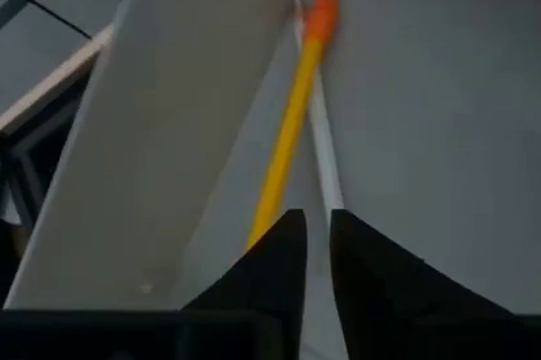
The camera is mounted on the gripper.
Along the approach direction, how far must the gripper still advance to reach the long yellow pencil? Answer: 8.0 cm
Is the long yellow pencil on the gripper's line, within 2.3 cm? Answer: No
